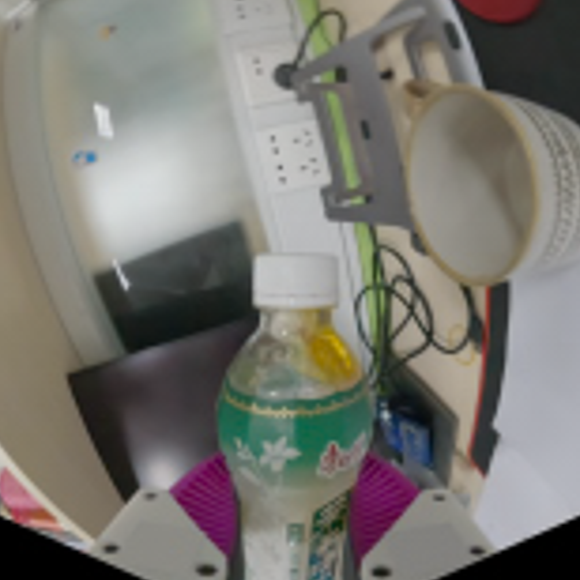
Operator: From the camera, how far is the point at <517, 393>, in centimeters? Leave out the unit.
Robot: 21.2
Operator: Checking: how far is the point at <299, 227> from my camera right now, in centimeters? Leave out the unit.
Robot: 41.6
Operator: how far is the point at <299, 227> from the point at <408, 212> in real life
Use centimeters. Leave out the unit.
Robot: 17.3
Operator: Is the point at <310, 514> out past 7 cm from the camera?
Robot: yep
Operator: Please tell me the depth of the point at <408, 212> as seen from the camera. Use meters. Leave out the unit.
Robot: 0.269
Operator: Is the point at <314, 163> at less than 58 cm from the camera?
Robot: yep
